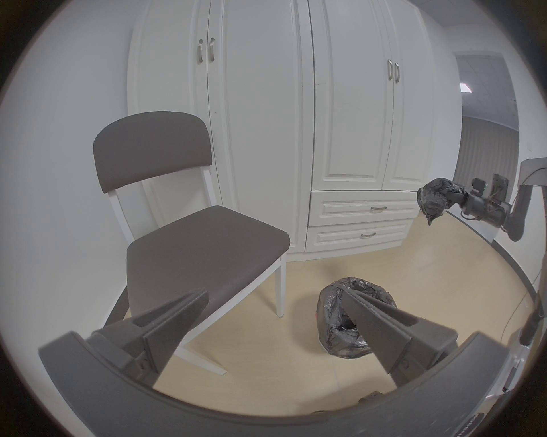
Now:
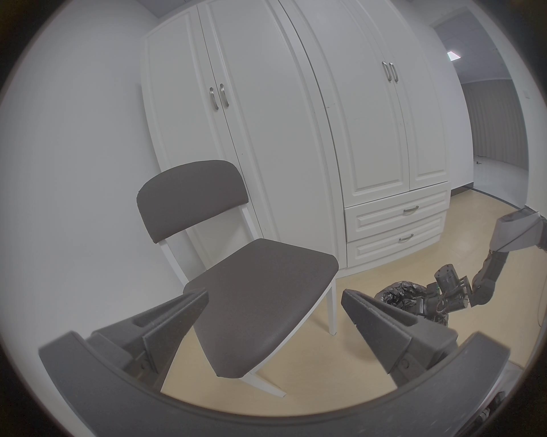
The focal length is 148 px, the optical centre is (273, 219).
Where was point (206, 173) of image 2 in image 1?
[171, 124]
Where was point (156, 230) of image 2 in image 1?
[108, 178]
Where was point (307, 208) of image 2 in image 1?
[273, 182]
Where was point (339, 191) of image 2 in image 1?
[309, 173]
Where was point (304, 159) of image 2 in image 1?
[280, 130]
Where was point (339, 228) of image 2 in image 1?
[303, 211]
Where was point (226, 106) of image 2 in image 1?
[211, 61]
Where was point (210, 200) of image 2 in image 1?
[169, 154]
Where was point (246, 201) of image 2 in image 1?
[209, 163]
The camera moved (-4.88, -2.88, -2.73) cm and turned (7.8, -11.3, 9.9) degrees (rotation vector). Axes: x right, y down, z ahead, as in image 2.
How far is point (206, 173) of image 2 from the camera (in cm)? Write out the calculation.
Same point in image 1: (171, 124)
Lens distortion: too large to triangulate
Depth by eye ≈ 48.6 cm
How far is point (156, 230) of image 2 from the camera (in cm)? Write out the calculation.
Same point in image 1: (108, 178)
Lens distortion: too large to triangulate
Depth by eye ≈ 38.0 cm
